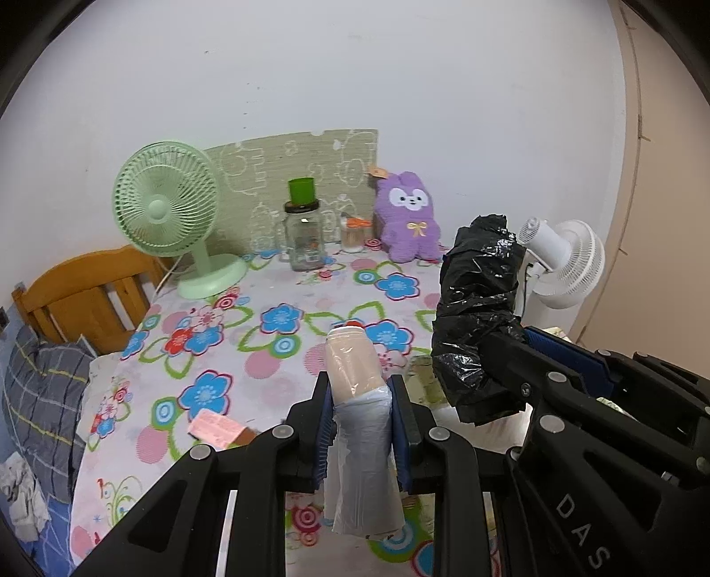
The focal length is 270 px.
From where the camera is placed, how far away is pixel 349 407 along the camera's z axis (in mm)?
102

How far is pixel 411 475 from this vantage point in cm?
6.6

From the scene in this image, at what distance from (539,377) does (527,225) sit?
2.449 ft

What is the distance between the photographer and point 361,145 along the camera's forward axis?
0.551m

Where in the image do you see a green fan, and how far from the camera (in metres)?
(173, 213), 0.352 metres

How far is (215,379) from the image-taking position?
0.332 m

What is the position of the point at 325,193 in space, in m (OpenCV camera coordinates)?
(-0.077, -0.278, 0.607)

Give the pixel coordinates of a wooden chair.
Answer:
(84,293)

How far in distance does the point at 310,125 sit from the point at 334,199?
0.629 feet

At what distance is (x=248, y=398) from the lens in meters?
0.311

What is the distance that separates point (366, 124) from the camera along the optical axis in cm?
52.1

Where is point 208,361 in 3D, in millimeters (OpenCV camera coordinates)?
(-221, 77, 358)

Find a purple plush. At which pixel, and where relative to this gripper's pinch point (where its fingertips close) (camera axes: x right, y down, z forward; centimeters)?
(406, 222), offset (10.3, -22.1, 42.1)

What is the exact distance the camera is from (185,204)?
0.354 metres

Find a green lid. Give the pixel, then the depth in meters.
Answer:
(301, 191), 0.473 meters

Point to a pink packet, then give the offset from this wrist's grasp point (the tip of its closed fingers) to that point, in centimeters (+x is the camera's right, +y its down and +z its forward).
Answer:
(215, 428), offset (-16.3, 10.2, 13.3)

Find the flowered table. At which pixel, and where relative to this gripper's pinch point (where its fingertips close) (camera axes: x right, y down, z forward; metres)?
(249, 337), offset (-0.168, 0.008, 0.269)

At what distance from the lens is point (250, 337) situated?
0.400 m

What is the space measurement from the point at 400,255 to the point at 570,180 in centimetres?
75.0

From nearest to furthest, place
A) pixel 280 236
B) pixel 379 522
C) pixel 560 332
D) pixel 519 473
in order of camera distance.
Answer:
1. pixel 519 473
2. pixel 379 522
3. pixel 560 332
4. pixel 280 236

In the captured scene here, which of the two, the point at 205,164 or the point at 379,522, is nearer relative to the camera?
the point at 379,522

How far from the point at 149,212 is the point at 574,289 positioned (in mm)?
950

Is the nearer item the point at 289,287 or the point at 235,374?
the point at 235,374
